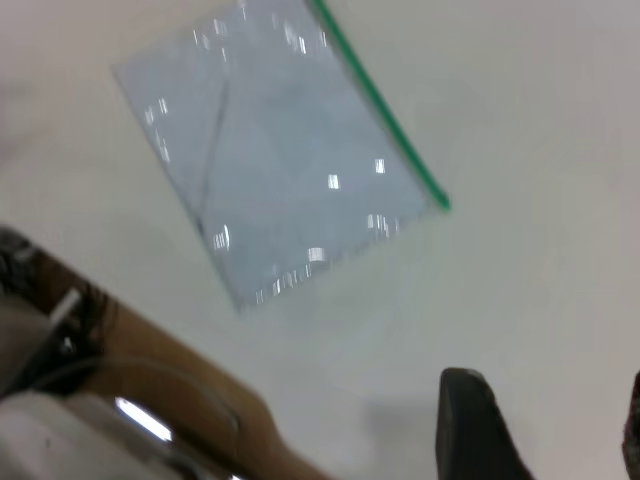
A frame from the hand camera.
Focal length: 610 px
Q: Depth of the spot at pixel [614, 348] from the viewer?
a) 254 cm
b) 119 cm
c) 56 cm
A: c)
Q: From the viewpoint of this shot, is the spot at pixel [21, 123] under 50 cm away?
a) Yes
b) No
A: b)
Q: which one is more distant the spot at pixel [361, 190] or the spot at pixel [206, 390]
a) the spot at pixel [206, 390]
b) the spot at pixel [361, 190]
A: a)
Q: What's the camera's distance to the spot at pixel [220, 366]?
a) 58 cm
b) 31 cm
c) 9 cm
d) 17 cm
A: a)
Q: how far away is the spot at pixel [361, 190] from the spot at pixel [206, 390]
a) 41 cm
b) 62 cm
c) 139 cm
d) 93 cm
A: d)
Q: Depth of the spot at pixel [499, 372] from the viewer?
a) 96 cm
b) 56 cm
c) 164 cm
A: b)
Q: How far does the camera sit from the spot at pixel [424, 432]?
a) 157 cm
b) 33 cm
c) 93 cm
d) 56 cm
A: d)
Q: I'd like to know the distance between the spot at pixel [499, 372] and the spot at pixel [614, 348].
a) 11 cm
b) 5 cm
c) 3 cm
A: a)
